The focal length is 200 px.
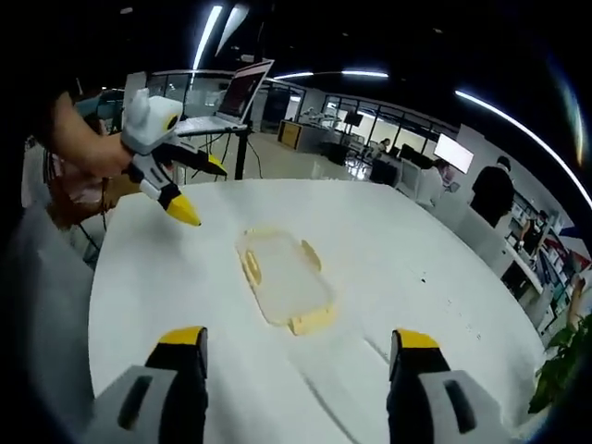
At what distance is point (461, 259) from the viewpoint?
20.45 inches

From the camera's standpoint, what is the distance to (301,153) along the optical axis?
4.62m

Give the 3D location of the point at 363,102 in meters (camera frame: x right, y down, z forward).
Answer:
(2.094, -4.325, 4.816)

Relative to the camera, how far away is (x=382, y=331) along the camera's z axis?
243 mm

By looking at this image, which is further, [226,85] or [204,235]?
[226,85]

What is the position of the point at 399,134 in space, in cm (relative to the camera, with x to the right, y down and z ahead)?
(297.3, -302.7, 452.3)

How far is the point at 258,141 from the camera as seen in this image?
15.507 ft

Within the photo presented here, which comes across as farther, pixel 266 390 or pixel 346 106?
pixel 346 106

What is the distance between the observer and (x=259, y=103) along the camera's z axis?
497.0cm

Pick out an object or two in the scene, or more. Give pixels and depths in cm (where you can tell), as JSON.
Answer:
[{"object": "white table", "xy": [166, 277], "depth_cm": 22.8}, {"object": "stand", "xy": [241, 155], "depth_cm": 74.5}, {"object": "clear plastic food container", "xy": [282, 282]}]

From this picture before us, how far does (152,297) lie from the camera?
0.644 ft

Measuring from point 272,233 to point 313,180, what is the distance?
38.8 cm

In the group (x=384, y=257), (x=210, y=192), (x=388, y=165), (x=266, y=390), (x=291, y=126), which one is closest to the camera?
(x=266, y=390)

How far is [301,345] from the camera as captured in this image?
0.21 metres

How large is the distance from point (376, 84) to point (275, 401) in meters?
6.05

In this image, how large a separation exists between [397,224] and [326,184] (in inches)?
11.41

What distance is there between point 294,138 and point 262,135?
66.62 inches

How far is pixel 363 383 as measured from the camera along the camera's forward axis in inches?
6.91
